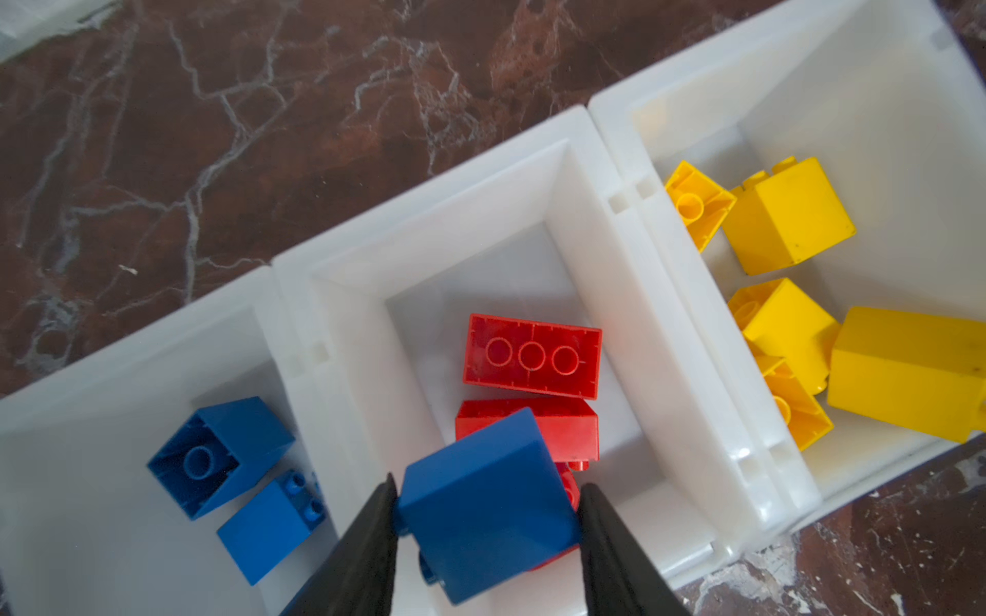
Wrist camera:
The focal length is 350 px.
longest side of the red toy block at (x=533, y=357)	6.4 centimetres
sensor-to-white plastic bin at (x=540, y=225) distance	19.3 centimetres
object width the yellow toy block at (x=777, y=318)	3.1 centimetres
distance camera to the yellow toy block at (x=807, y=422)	14.3 centimetres
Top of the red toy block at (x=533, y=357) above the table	2.8 centimetres
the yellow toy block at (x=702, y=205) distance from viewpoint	16.7 centimetres
